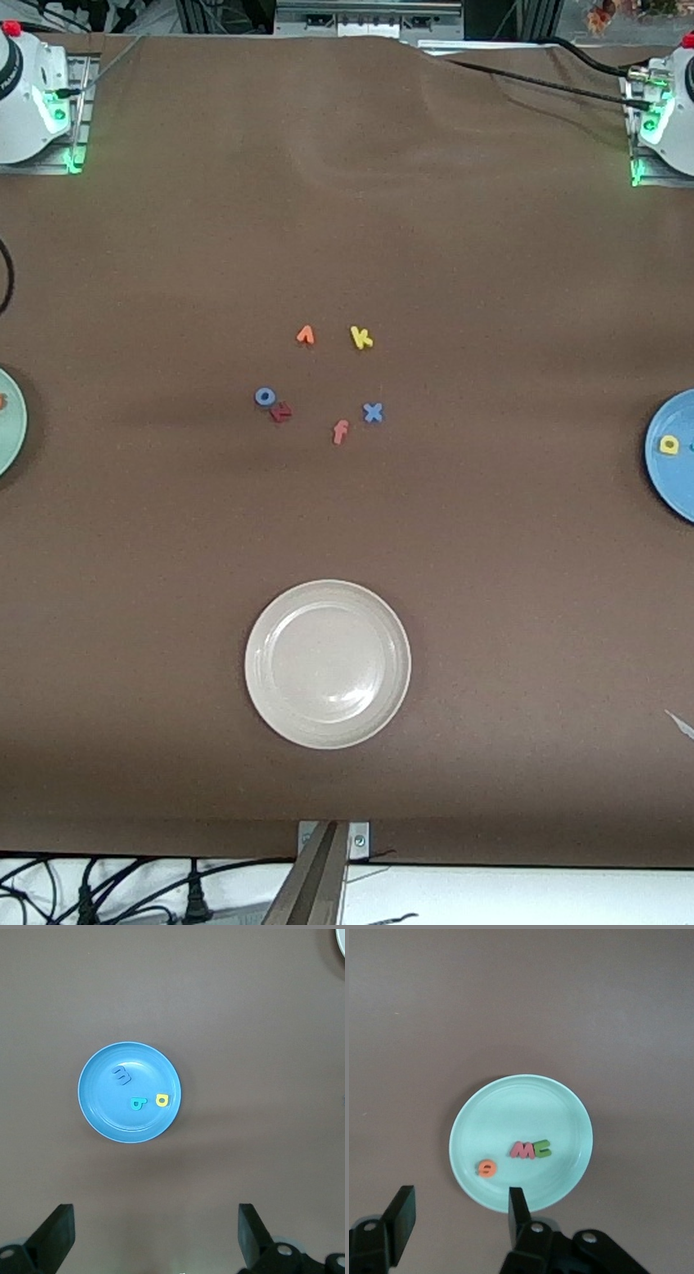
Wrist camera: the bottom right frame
In the eye-in-hand camera, how far vertically is the plate at 523,1105 from the gripper's approach line, in centimeters? Reply in plain English. Answer: In the tool frame, the up-or-down offset from the tool line to the plate at 523,1105 is 2.2 centimeters up.
Forward distance along the approach axis, fingertips to the plate at 523,1105, in centimeters? Reply in plain English. Answer: Only counting the approach direction, the plate at 523,1105 is forward of the fingertip plane by 23.5 centimeters.
The plate at 523,1105: left or right of the hand? Reply in plain English. Answer: In the photo, the plate at 523,1105 is found to the right of the gripper.
